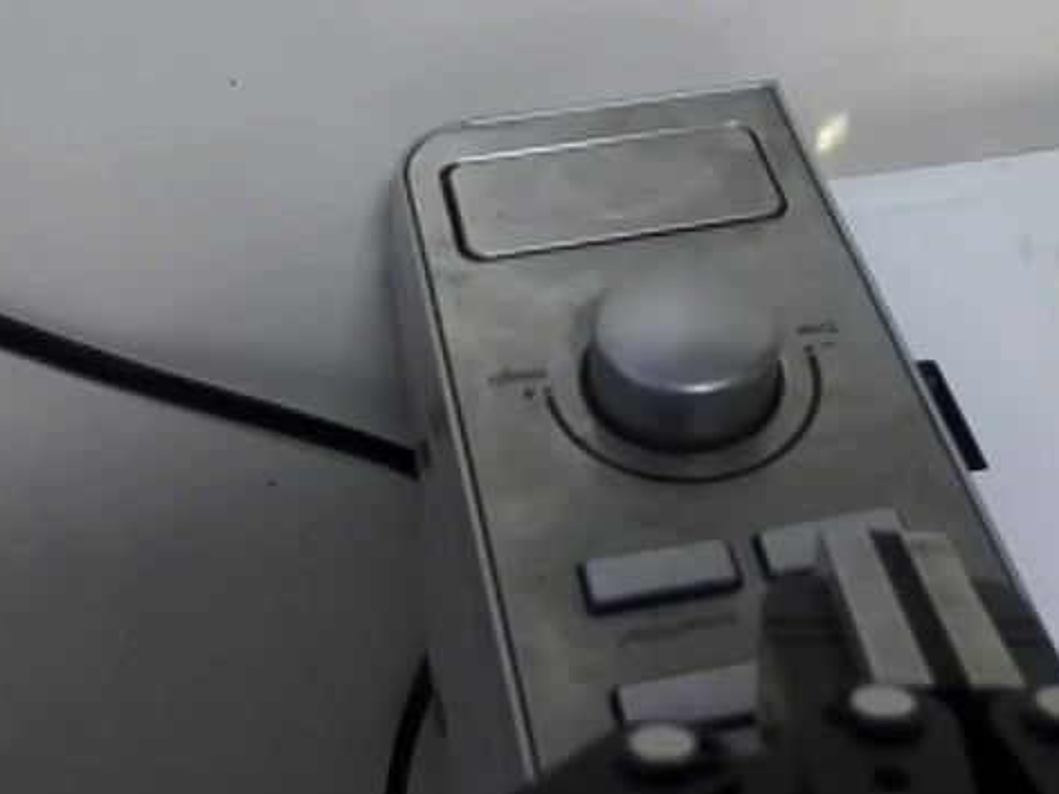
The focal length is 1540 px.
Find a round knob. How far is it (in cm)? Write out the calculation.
Position in the image: (684, 354)
Edge pixels: (583, 359), (781, 359)
Span in pixels = 781 − 583 = 198 px
Physical span ≈ 3.1 cm
Depth = focal length × physical span ÷ span in pixels = 1540 × 3.1 ÷ 198 = 24.1 cm
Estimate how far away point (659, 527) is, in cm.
23.4
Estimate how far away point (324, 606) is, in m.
0.43
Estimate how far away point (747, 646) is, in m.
0.22
